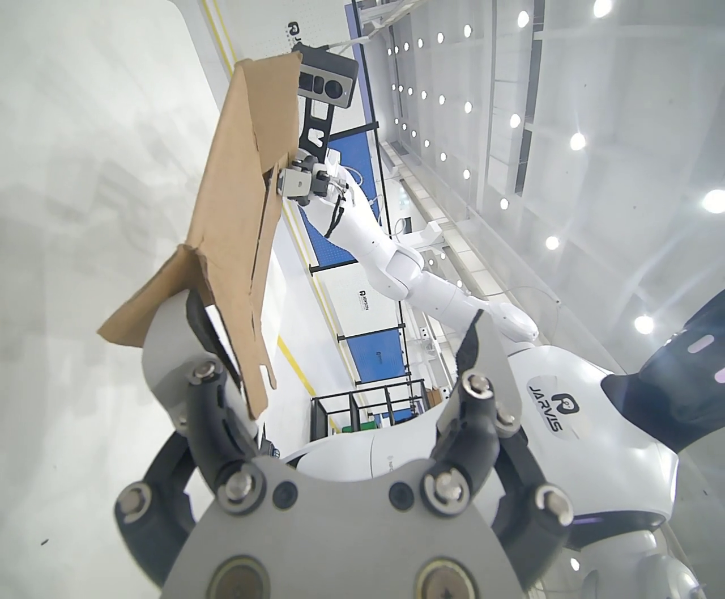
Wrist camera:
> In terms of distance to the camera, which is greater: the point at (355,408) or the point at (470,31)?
Depth comparison of the point at (355,408) and the point at (470,31): the farther is the point at (470,31).
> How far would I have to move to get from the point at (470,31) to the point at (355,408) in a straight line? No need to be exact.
The distance of the point at (470,31) from the point at (355,408) is about 5.4 metres.
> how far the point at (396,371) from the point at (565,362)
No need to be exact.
The direct distance between the point at (396,371) and the point at (565,362) works out to 4.1 metres.
